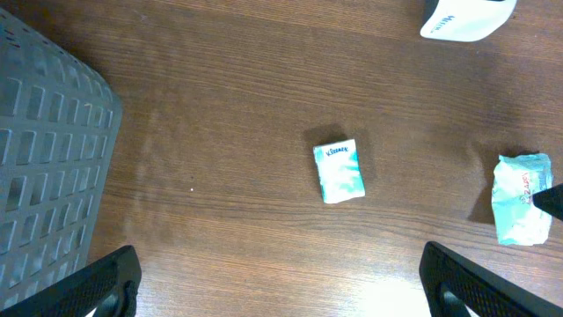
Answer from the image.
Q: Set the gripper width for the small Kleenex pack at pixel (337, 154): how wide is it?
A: 0.050 metres
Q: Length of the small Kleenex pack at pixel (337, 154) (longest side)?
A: 0.073 metres
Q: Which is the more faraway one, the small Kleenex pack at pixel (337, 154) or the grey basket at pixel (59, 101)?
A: the small Kleenex pack
